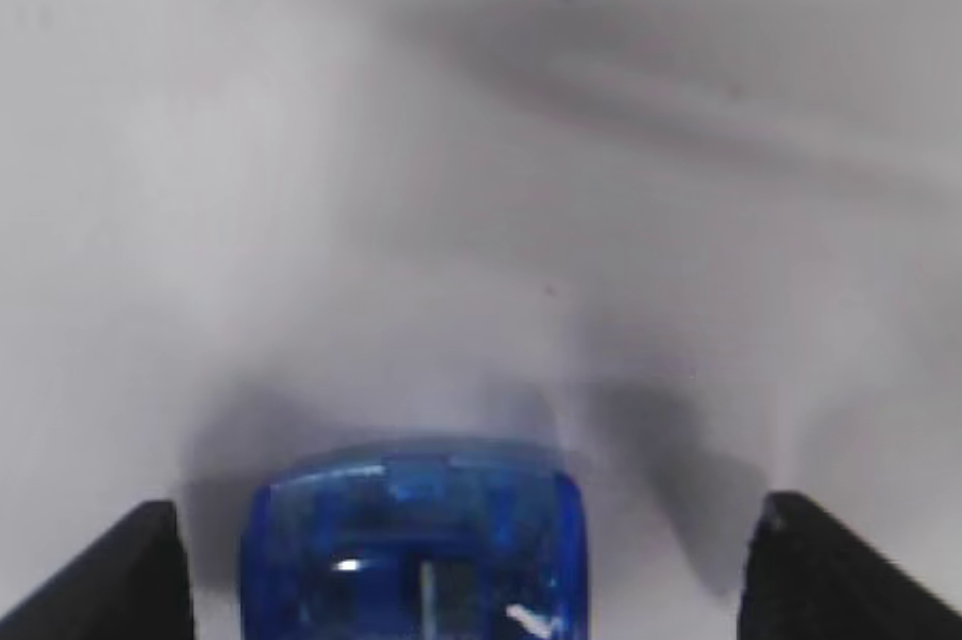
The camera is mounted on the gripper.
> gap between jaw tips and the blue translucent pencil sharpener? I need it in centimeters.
1.5
